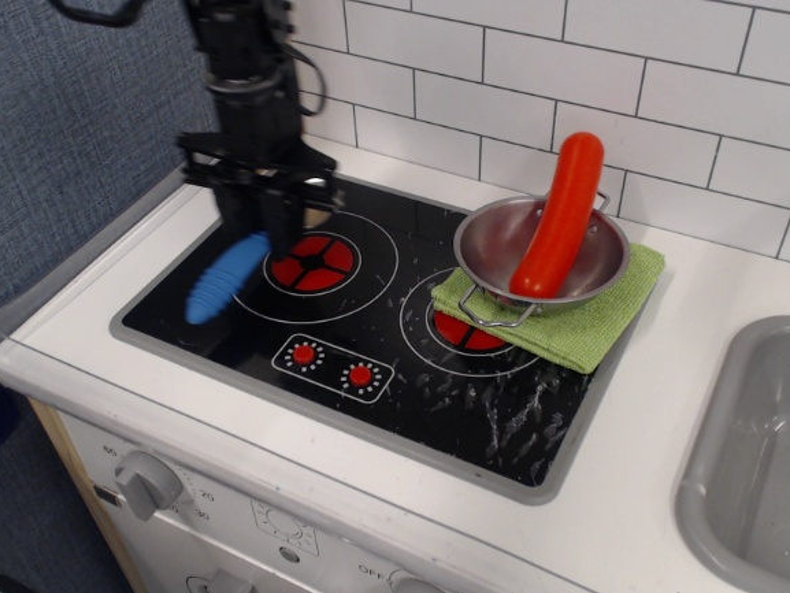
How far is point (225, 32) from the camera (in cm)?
41.5
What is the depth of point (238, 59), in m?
0.42
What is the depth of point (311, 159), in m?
0.46
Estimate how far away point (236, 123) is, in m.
0.45
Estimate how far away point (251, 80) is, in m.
0.43
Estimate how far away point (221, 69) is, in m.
0.43
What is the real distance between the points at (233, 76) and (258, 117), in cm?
2.4
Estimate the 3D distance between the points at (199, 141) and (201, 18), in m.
0.08
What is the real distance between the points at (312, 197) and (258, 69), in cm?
7.5
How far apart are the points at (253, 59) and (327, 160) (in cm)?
6.5
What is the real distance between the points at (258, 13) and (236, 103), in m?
0.05
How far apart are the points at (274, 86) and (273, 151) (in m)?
0.03
